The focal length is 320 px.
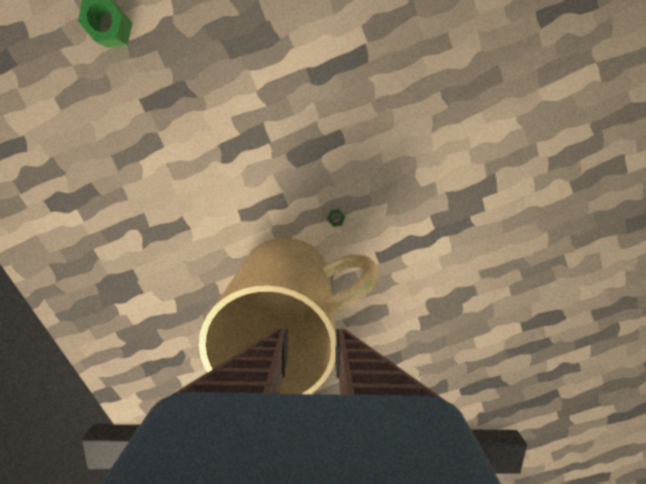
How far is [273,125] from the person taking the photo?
0.795 ft

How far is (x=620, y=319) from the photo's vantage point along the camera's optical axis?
29.2 centimetres

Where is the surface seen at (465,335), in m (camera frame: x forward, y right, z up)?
(0.294, 0.131, -0.086)

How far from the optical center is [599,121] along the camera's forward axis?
0.805ft

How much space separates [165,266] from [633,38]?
39.7cm

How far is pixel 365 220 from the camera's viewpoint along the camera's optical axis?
0.263 meters

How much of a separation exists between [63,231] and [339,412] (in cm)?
28.7

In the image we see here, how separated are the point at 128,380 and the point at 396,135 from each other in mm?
324

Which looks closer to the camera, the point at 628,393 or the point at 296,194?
the point at 296,194

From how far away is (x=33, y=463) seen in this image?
1279 millimetres

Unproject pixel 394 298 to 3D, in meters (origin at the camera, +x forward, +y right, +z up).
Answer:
(0.283, 0.063, -0.050)

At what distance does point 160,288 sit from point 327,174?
6.81 inches

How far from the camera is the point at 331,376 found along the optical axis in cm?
30.3

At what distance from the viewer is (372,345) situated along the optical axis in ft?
0.967

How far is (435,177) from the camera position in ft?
0.836

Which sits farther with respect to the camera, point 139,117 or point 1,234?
point 1,234

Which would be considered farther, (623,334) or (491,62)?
(623,334)
